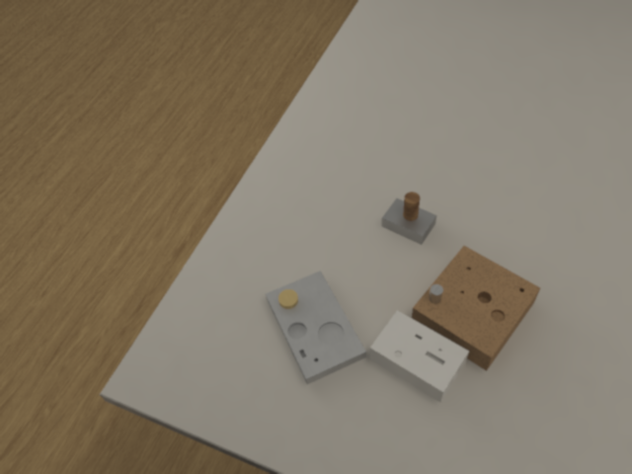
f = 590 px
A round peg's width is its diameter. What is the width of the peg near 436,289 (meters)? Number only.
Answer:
0.019
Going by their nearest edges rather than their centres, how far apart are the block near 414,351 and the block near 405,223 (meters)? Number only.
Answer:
0.160
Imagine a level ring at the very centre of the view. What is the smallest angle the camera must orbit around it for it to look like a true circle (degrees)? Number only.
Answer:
37
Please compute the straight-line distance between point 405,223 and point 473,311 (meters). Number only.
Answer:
0.209
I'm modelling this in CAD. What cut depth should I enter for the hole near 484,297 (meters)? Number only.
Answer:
0.018
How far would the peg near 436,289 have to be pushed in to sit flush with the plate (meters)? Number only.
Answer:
0.026
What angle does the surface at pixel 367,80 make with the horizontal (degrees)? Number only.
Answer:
0
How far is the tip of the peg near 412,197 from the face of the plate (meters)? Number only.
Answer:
0.047
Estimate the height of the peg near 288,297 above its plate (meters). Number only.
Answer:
0.009
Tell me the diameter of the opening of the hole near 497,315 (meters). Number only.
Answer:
0.021
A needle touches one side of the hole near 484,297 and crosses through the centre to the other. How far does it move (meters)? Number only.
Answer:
0.021
